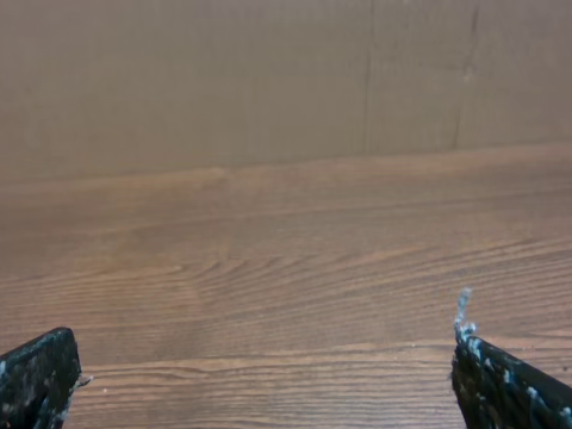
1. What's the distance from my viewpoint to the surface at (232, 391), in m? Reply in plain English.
From the lens, the surface at (232, 391) is about 0.271 metres away.
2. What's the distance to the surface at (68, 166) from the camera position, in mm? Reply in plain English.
Along the camera's viewing axis, the surface at (68, 166) is 594 millimetres out.
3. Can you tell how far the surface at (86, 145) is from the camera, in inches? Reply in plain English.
The distance from the camera to the surface at (86, 145) is 22.9 inches.
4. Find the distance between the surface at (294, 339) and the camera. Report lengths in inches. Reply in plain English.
The z-distance from the camera to the surface at (294, 339) is 12.2 inches.
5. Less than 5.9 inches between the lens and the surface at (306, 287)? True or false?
False
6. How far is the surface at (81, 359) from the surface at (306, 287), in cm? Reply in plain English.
The distance from the surface at (81, 359) to the surface at (306, 287) is 19.8 centimetres.
